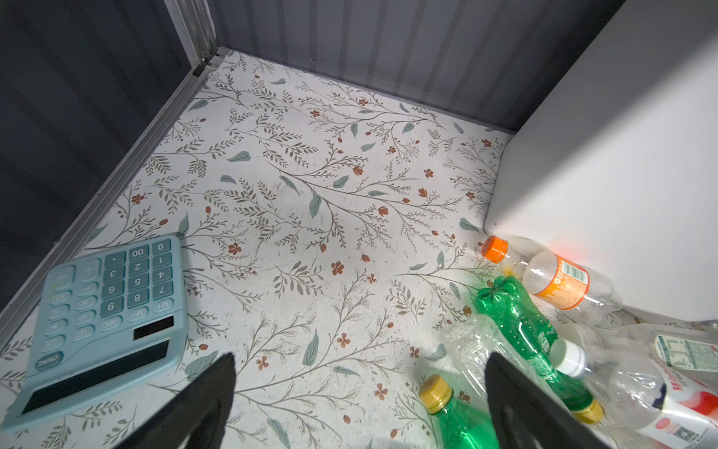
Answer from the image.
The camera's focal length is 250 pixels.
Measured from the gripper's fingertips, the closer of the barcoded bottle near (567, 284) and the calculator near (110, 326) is the calculator.
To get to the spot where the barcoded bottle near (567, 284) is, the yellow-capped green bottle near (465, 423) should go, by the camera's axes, 0.144 m right, 0.107 m up and 0.060 m forward.
